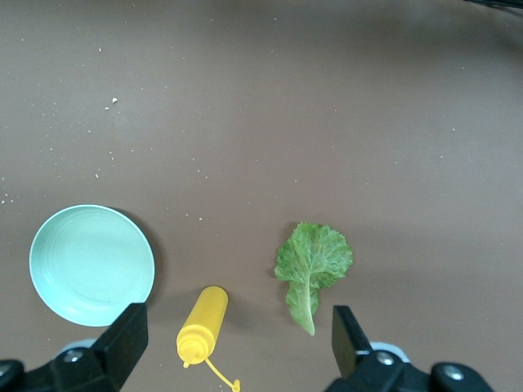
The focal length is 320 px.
1. Suppose the yellow squeeze bottle at <198, 334> stays put and the leaf gets nudged toward it. Seen from the camera, does the leaf slide left or right?
left
2. Putting the yellow squeeze bottle at <198, 334> and the leaf in a lunchbox without changing their sideways order in the image, on which side does the leaf end up: right or left?
right
